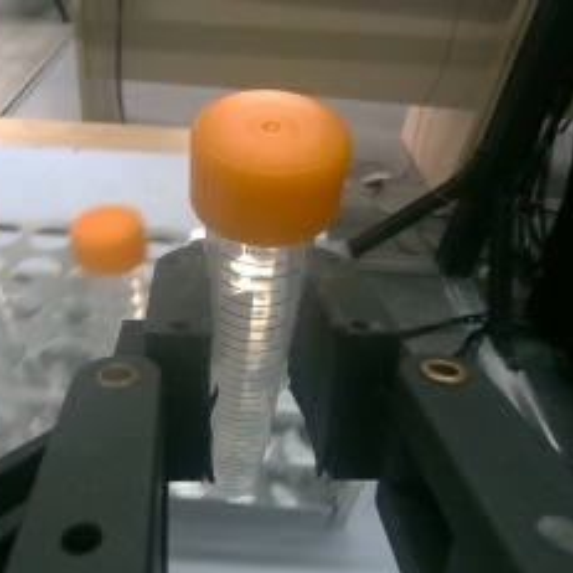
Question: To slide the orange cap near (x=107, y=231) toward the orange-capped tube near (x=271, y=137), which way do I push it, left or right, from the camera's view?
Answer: right

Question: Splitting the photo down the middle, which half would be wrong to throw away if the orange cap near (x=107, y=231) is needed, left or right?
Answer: left

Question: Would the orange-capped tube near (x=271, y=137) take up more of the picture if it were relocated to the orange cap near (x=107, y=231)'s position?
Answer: no

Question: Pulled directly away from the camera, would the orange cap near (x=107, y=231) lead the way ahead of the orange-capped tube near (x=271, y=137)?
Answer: yes

